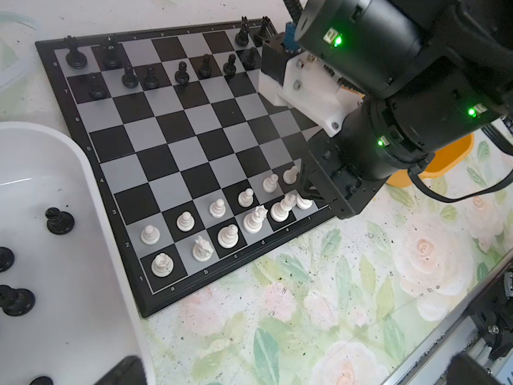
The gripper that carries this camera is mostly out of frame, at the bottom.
Robot, how far are your fingertips from the chessboard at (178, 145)?
29.0 cm.
